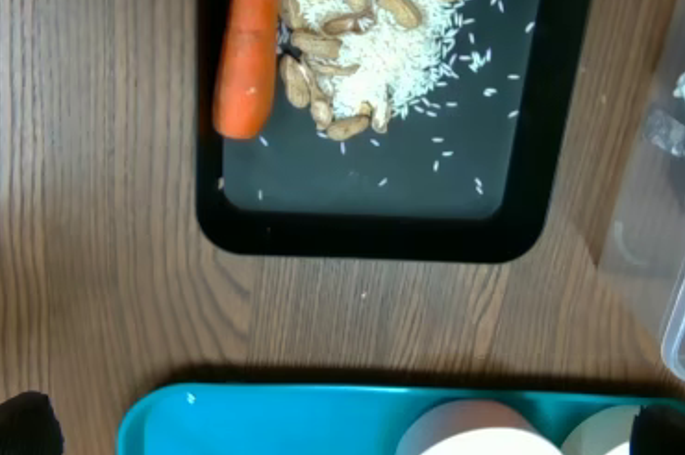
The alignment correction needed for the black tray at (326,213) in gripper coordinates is 0.5 in left and 3.3 in down.
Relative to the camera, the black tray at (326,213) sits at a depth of 14.0 in.
